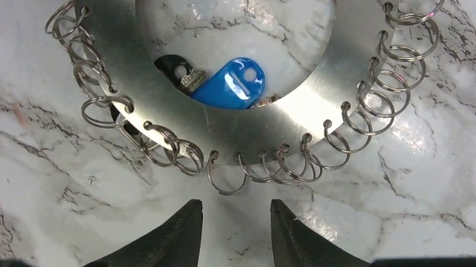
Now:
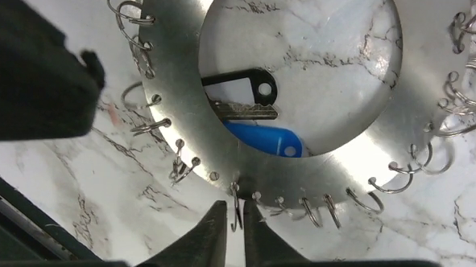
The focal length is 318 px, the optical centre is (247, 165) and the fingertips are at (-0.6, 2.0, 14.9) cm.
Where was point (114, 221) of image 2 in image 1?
[38, 234]
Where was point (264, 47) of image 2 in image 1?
[153, 20]
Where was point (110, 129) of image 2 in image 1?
[19, 131]
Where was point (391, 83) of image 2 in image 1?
[281, 37]
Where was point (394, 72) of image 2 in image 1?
[282, 26]
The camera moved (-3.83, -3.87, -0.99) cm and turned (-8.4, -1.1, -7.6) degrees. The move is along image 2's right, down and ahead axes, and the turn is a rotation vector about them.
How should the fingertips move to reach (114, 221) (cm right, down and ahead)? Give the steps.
Match in image 1: (38, 234)
Lens distortion: small
Without the rotation = (38, 234) rotated by (8.4, 1.1, 7.6) degrees = (45, 159)
Parallax in x = 45 - 114 = -69 px
Pixels from centre = 45 - 247 = -202 px
Depth = (focal length * move right - pixels from centre * move ahead) / parallax = (318 * (-3.83) - (-202) * (-0.99)) / (-69) = (-1217.94 - 199.98) / (-69) = -1417.92 / (-69) = 20.5 cm
Right of the camera = (x - centre x) * depth / focal length = (114 - 247) * 20.5 / 318 = -8.6 cm
Down from the camera = (y - centre y) * depth / focal length = (221 - 165) * 20.5 / 318 = 3.6 cm
Offset = (right, down, depth) - fingertips = (-8.6, 3.6, 20.5) - (-0.6, 2.0, 14.9) = (-8.0, 1.6, 5.6) cm
Between the fingers? no
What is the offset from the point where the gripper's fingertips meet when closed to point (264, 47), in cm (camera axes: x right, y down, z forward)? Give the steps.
Match in image 1: (153, 20)
Lens distortion: small
Without the rotation = (153, 20) rotated by (8.4, 1.1, 7.6) degrees = (177, -52)
Parallax in y = -52 - 47 = -99 px
Pixels from centre = -52 - 165 = -217 px
Depth = (focal length * move down - pixels from centre * move ahead) / parallax = (318 * (-3.87) - (-217) * (-0.99)) / (-99) = (-1230.66 - 214.83) / (-99) = -1445.49 / (-99) = 14.6 cm
Right of the camera = (x - centre x) * depth / focal length = (264 - 247) * 14.6 / 318 = 0.8 cm
Down from the camera = (y - centre y) * depth / focal length = (47 - 165) * 14.6 / 318 = -5.4 cm
Offset = (right, down, depth) - fingertips = (0.8, -5.4, 14.6) - (-0.6, 2.0, 14.9) = (1.4, -7.4, -0.3) cm
Between the fingers? no
